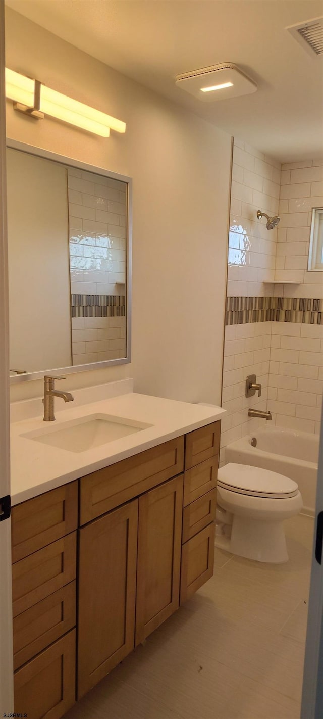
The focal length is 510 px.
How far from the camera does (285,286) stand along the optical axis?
4.02m

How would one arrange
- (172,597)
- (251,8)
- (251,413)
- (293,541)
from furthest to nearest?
(251,413)
(293,541)
(172,597)
(251,8)

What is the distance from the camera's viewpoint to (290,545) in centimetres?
300

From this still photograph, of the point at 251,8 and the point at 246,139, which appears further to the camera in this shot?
the point at 246,139

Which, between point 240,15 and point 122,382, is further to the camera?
point 122,382

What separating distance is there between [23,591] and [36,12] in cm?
188

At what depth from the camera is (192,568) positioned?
222cm

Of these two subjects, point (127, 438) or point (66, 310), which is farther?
point (66, 310)

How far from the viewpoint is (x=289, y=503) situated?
271cm

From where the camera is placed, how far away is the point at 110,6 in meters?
1.74

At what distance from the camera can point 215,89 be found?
7.73ft

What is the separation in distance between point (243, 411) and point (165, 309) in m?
1.30

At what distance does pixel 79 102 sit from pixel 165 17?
456 millimetres

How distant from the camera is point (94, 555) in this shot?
5.25 feet

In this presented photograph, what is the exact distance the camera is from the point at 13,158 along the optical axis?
1.81 meters

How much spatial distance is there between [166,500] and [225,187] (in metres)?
2.08

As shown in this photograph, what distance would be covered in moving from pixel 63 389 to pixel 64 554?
0.81 m

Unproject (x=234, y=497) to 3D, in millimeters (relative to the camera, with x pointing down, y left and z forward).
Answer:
(749, -399, 2764)

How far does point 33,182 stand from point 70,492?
1.15 meters

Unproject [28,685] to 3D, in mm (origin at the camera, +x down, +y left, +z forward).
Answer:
(899, 368, 1401)

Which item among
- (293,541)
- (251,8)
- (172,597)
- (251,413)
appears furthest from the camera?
(251,413)

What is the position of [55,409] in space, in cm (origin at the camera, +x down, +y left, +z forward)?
(20, 44, 210)

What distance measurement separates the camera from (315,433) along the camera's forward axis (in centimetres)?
392
